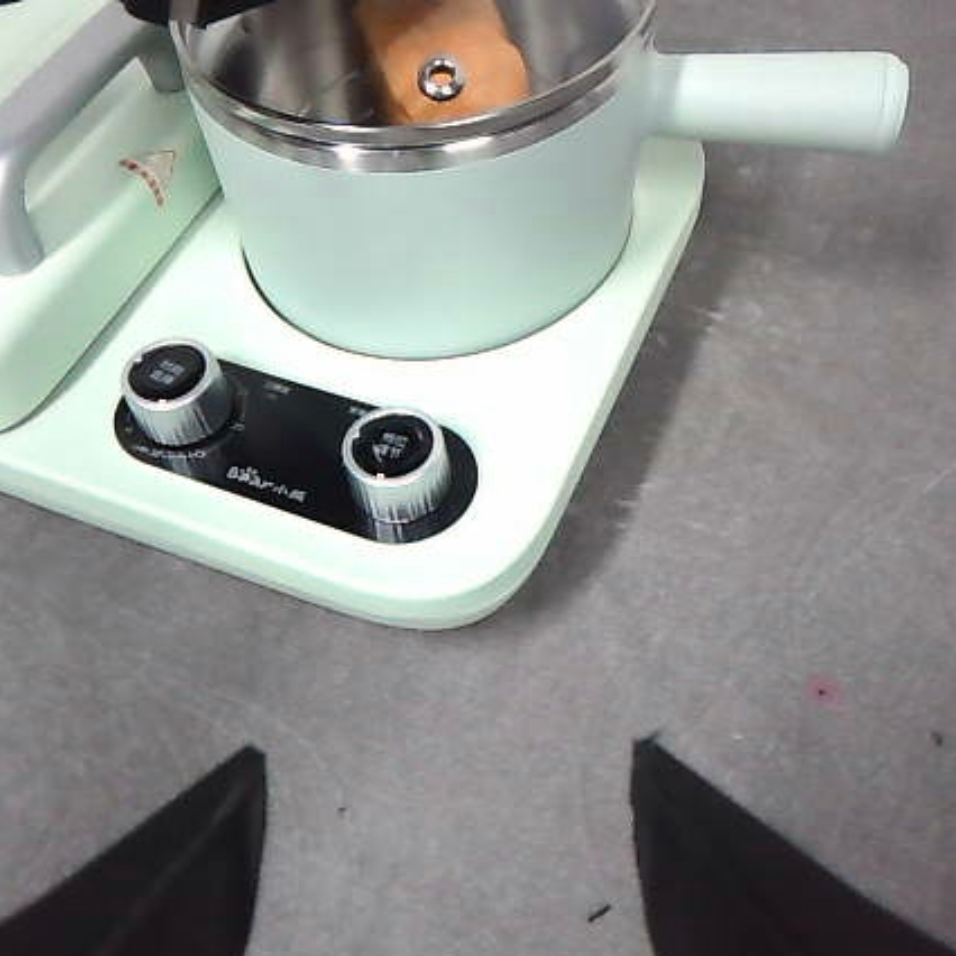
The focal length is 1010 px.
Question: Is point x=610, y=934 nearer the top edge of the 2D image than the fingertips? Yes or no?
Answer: No

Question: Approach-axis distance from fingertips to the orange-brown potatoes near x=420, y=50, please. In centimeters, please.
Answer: Roughly 25.6 cm

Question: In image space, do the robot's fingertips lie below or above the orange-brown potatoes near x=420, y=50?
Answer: Below

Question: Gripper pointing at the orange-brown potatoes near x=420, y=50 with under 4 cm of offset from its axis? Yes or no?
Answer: No

